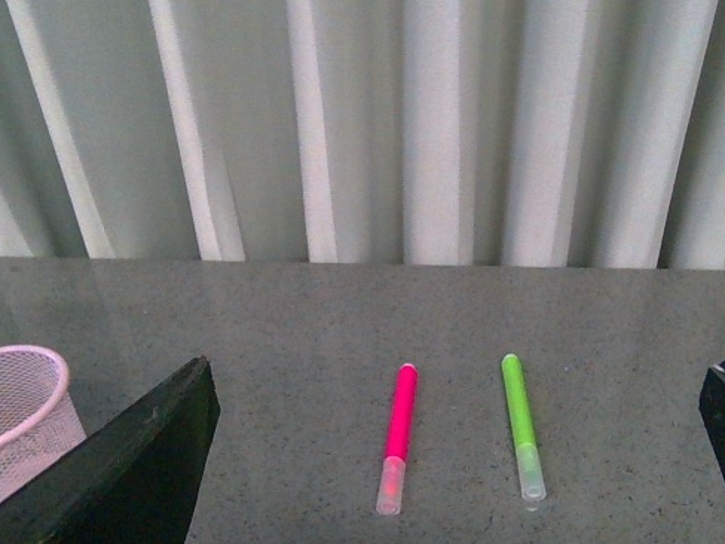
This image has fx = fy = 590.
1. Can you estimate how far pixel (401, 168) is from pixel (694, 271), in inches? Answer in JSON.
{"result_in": 13.2}
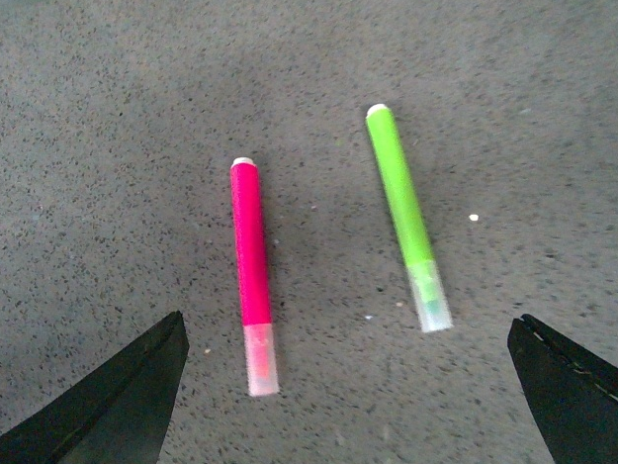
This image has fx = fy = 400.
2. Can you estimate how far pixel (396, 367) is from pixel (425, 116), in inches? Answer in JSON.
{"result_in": 5.7}
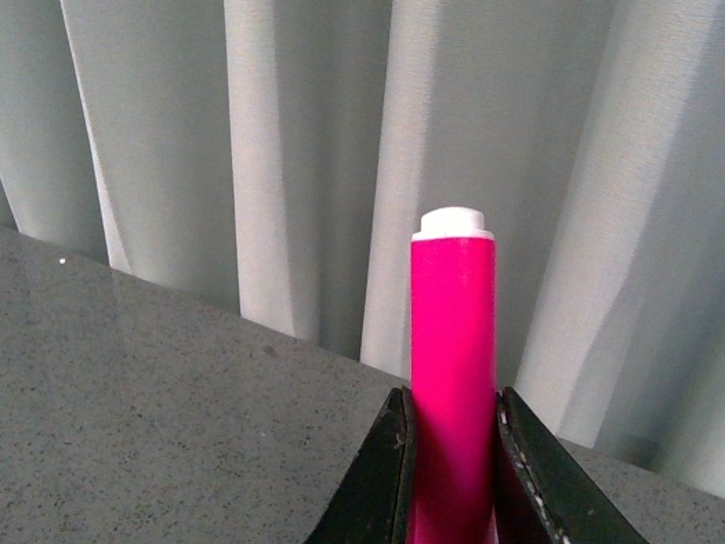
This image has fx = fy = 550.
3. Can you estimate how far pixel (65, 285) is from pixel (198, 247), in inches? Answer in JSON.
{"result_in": 4.8}
